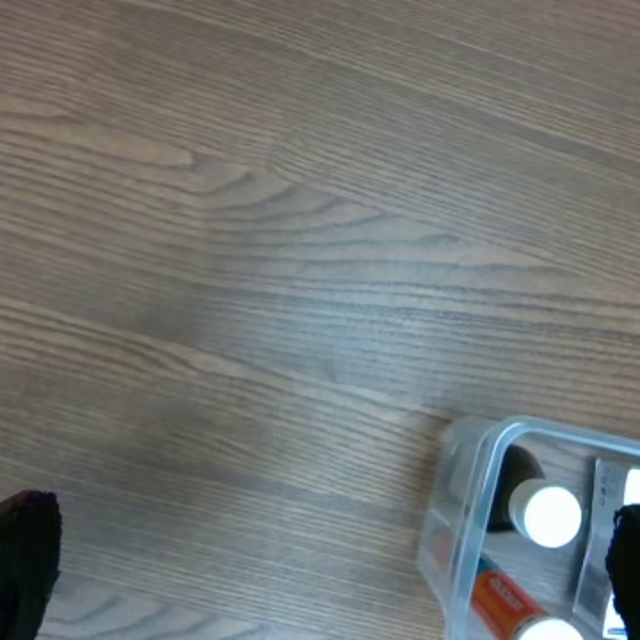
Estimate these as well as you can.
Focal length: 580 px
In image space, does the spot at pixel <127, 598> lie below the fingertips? Yes.
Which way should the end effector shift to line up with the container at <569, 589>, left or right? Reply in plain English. Right.
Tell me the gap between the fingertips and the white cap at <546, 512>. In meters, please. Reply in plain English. About 0.221 meters straight-line.
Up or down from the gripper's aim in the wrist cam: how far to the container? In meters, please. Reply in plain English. Shift 0.276 meters down to line up.
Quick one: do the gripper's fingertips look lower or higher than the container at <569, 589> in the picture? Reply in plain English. The gripper's fingertips are higher in the picture.
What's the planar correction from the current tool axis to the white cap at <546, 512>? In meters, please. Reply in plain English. Move the gripper 0.104 meters right and 0.135 meters down.
